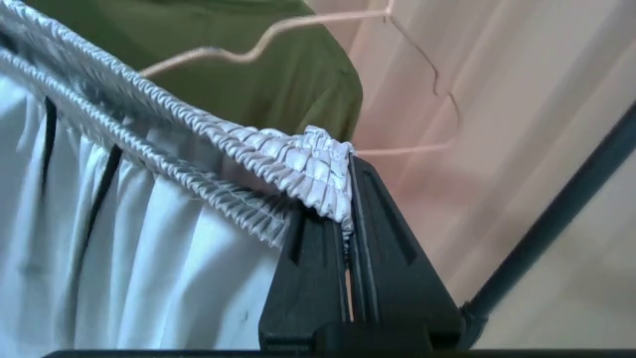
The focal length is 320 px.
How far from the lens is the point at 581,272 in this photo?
477 mm

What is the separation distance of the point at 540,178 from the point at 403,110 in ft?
0.722

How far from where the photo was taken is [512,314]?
0.537m

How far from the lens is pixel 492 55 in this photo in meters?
0.432

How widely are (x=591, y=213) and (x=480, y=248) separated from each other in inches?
6.16

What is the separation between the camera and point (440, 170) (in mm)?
511

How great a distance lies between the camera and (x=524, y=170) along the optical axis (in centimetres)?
46.3

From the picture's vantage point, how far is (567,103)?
0.415m

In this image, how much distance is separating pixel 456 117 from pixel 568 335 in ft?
1.295

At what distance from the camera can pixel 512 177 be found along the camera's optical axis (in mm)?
471

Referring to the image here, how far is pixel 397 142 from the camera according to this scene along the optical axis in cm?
53.3

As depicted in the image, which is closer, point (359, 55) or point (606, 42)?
point (606, 42)

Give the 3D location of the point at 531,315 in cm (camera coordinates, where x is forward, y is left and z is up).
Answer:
(52.5, -35.4, -22.1)

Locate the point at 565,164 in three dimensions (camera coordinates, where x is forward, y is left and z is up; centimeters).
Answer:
(44.6, -35.0, 2.4)

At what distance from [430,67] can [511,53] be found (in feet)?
0.340

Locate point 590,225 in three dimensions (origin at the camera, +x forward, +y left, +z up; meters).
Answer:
(0.454, -0.391, -0.062)

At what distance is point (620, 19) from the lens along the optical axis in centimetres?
36.8

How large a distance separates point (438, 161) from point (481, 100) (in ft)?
0.353

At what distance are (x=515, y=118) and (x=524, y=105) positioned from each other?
0.020 metres
